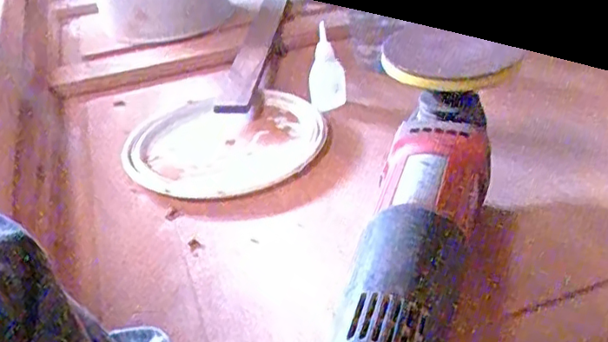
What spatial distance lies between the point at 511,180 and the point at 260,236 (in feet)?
0.644

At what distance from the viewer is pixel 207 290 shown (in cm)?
38.6

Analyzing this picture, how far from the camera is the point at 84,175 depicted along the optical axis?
531mm

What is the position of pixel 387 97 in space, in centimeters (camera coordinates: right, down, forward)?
(7.2, -6.3, 51.4)

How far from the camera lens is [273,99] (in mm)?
591

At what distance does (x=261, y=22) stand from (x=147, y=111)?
197mm

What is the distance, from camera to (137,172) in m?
0.506

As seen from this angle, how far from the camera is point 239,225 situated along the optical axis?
43.5 cm

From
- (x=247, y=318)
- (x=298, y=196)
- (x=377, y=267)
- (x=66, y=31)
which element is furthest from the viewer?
(x=66, y=31)

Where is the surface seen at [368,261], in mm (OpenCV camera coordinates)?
(34, 48, 317)

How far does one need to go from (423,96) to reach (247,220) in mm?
153

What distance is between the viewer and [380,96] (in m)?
0.534

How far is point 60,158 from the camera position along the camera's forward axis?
0.554 m

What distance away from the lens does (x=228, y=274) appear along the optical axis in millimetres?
398

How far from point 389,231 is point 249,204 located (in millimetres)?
161

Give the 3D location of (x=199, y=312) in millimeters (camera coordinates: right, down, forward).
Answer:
(-65, 87, 371)

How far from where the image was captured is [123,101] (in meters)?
0.625

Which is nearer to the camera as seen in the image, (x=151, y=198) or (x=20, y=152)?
(x=151, y=198)

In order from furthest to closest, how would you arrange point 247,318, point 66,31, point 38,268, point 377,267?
point 66,31 → point 247,318 → point 377,267 → point 38,268

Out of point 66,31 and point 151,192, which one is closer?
point 151,192

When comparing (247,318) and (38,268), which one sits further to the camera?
(247,318)

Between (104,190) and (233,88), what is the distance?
0.165 m

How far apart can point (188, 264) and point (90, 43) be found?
492 mm
